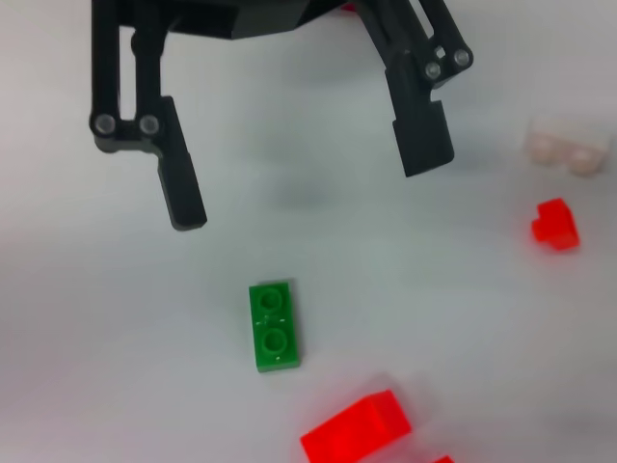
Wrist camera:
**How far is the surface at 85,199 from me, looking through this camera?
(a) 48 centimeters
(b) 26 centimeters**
b

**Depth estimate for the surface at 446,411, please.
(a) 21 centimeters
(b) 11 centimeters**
a

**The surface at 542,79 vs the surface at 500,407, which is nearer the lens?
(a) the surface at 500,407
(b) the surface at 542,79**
a

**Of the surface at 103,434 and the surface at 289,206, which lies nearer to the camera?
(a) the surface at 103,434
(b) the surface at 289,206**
a

